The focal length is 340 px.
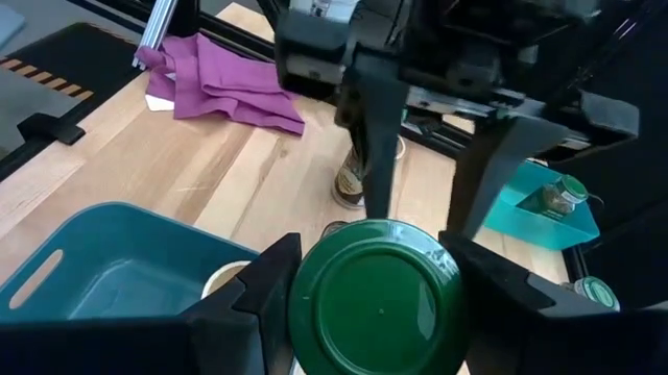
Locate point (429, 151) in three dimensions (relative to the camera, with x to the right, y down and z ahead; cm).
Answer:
(17.0, -6.9, 61.6)

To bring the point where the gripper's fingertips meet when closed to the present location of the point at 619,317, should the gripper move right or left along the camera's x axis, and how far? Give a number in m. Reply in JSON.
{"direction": "right", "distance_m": 0.030}

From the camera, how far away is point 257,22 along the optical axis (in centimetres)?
66.8

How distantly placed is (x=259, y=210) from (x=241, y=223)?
0.029 m

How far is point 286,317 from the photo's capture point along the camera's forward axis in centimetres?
8.2

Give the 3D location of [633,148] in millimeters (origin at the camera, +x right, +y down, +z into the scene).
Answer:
(1006, -139, 1134)

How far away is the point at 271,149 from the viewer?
48.5 centimetres

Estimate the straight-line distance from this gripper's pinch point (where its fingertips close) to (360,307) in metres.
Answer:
0.030

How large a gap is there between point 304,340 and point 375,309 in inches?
0.73

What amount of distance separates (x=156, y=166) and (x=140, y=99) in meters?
0.121

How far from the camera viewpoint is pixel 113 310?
297 mm

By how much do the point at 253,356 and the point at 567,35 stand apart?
1309mm

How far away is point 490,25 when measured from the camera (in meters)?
0.149

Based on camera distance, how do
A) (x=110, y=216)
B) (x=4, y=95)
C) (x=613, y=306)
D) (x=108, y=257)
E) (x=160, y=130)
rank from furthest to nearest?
(x=4, y=95), (x=160, y=130), (x=613, y=306), (x=108, y=257), (x=110, y=216)

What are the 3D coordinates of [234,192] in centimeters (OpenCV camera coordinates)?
(-12.6, 0.4, 41.9)

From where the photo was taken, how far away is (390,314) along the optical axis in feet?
0.267

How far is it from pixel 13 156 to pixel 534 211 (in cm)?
67.8

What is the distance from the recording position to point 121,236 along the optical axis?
306mm

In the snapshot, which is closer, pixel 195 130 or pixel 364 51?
pixel 364 51

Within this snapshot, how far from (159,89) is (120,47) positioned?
134.8 centimetres

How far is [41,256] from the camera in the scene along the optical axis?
0.791 feet

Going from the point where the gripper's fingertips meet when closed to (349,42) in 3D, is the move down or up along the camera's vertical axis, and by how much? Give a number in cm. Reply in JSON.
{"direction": "up", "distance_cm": 8.6}

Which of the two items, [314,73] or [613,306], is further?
[613,306]

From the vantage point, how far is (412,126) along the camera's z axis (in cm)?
60.9

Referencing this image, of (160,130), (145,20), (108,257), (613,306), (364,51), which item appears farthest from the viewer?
(145,20)

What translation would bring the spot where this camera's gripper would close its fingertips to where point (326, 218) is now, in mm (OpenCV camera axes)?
(-23, 19, 336)

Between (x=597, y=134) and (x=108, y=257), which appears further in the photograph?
(x=108, y=257)
